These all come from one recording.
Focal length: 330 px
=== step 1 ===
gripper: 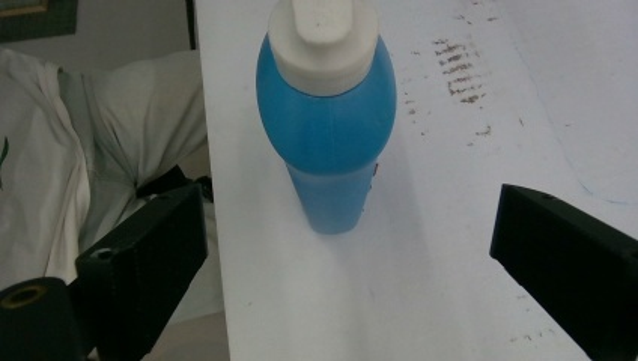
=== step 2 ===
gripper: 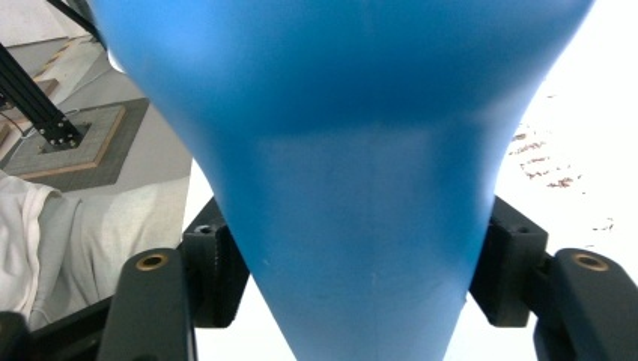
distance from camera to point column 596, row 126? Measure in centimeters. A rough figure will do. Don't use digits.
Twenty-three centimetres
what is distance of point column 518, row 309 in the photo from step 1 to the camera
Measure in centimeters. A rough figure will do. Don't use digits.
Twenty-four centimetres
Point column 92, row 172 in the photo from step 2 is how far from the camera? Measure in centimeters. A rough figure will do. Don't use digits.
One hundred twenty-two centimetres
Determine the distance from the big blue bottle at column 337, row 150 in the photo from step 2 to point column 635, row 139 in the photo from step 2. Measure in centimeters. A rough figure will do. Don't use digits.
Twenty-seven centimetres
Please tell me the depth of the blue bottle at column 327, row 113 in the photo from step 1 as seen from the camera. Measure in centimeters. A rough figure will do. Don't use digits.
Eleven centimetres
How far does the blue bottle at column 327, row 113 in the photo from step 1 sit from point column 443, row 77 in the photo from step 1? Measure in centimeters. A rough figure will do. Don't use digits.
Twenty-four centimetres
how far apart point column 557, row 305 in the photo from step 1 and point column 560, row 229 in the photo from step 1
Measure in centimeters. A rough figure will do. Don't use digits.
Two centimetres
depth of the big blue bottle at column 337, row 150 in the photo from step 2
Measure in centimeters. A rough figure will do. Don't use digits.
Four centimetres
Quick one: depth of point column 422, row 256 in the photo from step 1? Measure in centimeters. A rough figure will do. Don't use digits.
Twenty-six centimetres
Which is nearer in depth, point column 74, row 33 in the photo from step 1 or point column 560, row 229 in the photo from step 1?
Point column 560, row 229 in the photo from step 1
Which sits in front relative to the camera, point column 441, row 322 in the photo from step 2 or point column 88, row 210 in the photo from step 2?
Point column 441, row 322 in the photo from step 2
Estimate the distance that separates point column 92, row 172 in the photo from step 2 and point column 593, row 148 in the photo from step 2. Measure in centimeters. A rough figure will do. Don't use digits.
One hundred forty-four centimetres
